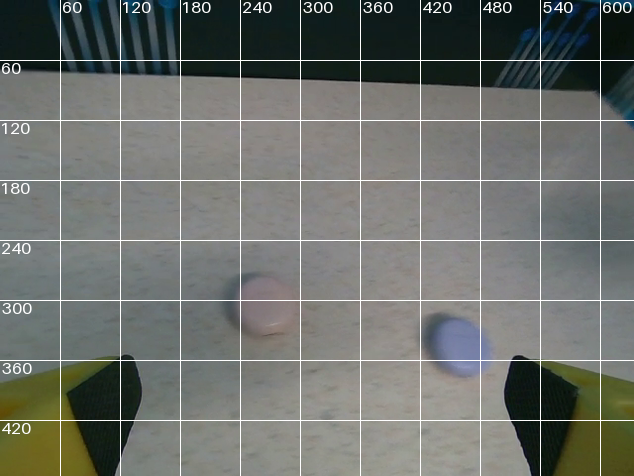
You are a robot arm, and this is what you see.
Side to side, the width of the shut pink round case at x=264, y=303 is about 1.8 inches.
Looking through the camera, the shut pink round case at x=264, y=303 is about 11.6 inches away.
